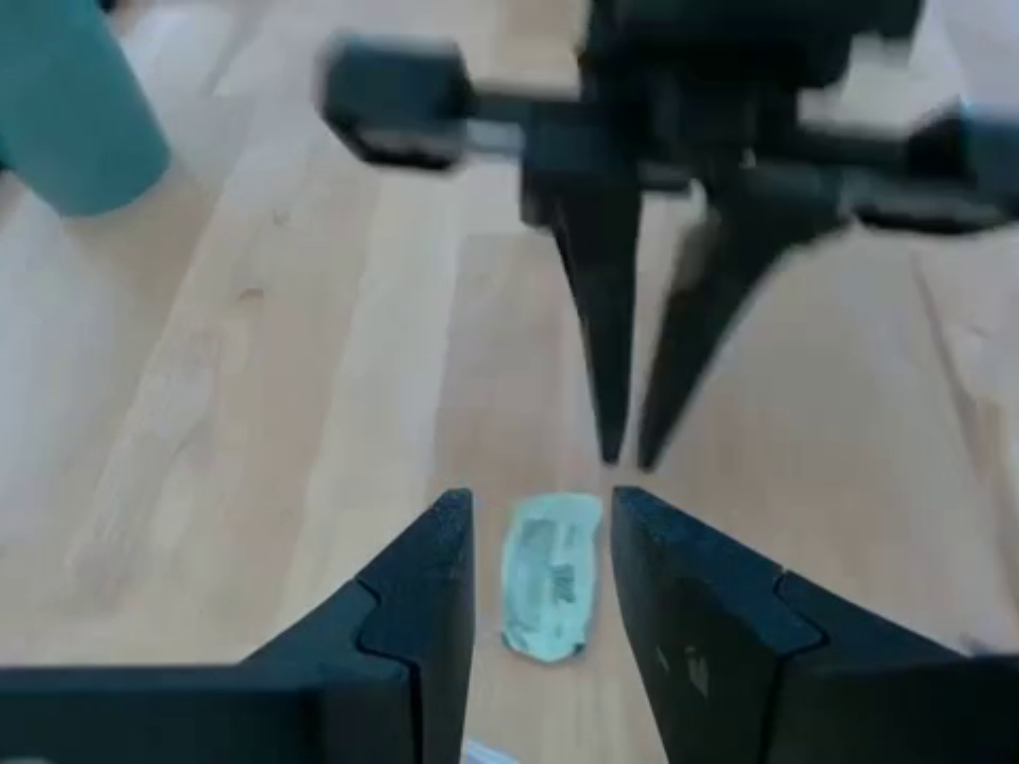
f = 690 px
Operator: In the real world, how wide is the packet at (555, 574), in mm? No need to be exact.
Robot: 31 millimeters
Operator: What is the true length of the packet at (555, 574), not its size in pixels, in mm? No need to be exact.
Robot: 55 millimeters
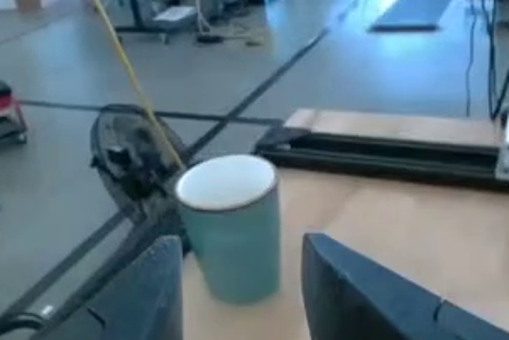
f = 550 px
Operator: In the real world, how wide is the mug at (230, 227), in mm? No need to be exact.
Robot: 82 millimeters
Operator: What is the true length of the mug at (230, 227), not its size in pixels, in mm? No need to be exact.
Robot: 137 millimeters
